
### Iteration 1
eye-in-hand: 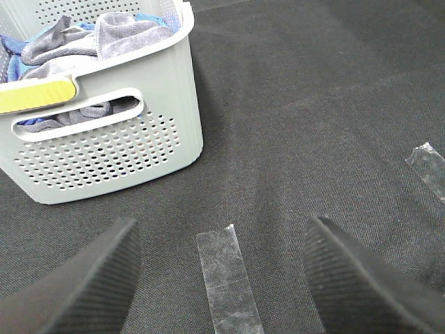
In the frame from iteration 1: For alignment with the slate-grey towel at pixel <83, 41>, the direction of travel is left.

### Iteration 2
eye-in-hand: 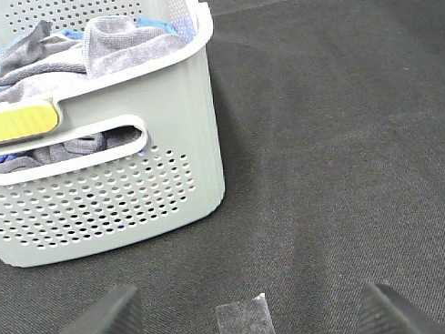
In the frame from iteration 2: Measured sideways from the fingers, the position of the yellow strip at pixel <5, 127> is 15.5 cm left.

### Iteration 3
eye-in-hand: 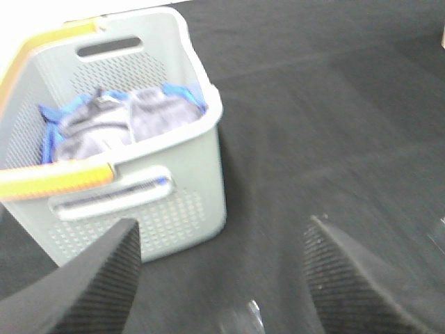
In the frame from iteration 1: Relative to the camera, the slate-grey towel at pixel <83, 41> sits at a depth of 46.7 cm.

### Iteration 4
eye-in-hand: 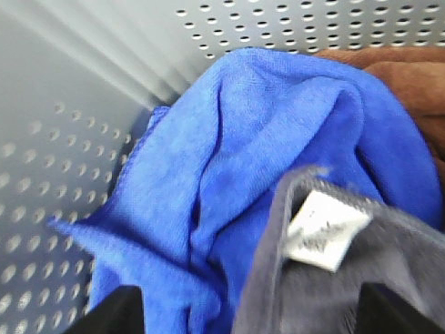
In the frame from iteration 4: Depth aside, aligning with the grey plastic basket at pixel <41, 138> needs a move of 7.4 cm left and 3.5 cm up.
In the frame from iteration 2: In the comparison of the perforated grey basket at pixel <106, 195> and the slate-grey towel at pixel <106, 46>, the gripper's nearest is the perforated grey basket.
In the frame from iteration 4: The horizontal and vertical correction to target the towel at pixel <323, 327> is 2.8 cm right and 3.0 cm down.
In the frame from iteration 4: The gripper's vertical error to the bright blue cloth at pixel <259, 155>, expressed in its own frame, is 2.1 cm up.
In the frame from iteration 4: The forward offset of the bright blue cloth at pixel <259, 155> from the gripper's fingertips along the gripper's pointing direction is 8.6 cm.
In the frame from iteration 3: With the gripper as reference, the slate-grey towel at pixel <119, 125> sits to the left.
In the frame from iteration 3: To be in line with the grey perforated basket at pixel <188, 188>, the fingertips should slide 3.2 cm left.
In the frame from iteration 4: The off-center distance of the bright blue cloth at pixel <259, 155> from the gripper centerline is 0.6 cm right.
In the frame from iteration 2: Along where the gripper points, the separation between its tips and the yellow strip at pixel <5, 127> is 19.2 cm.
